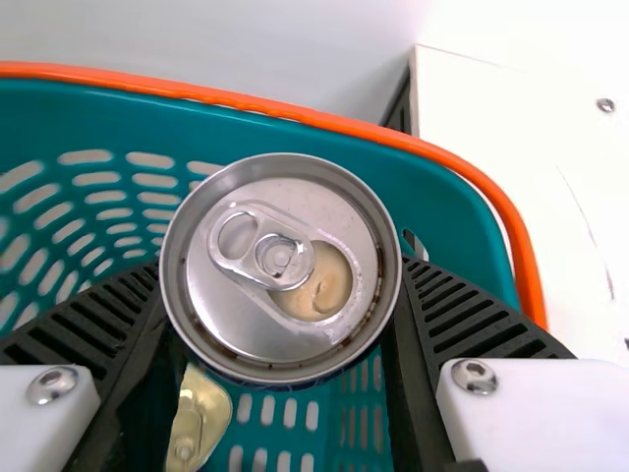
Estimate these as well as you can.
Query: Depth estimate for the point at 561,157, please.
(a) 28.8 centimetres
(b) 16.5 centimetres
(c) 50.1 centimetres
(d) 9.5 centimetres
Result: (a)
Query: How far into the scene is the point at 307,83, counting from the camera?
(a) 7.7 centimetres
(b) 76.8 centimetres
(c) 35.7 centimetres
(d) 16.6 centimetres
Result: (c)
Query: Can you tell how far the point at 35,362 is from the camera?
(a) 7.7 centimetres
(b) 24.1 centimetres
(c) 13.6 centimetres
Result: (a)
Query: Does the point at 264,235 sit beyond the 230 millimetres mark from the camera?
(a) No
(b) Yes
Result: (a)
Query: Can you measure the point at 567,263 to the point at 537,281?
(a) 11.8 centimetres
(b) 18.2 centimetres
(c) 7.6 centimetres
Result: (a)
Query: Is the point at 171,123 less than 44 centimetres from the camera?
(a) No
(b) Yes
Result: (b)
